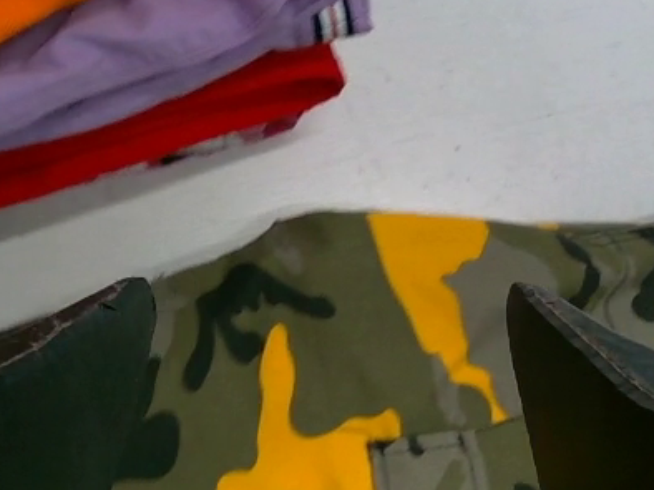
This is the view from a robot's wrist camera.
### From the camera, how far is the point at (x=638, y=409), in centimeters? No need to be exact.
Somewhere near 8 centimeters.

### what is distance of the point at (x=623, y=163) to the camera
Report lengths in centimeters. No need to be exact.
That's 44 centimeters.

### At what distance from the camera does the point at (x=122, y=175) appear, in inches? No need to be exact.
About 15 inches from the camera.

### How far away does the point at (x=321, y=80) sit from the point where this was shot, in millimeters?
Roughly 334 millimeters from the viewpoint.

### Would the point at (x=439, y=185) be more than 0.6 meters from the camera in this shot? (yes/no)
No

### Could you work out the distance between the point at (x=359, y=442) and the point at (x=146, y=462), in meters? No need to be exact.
~0.11 meters

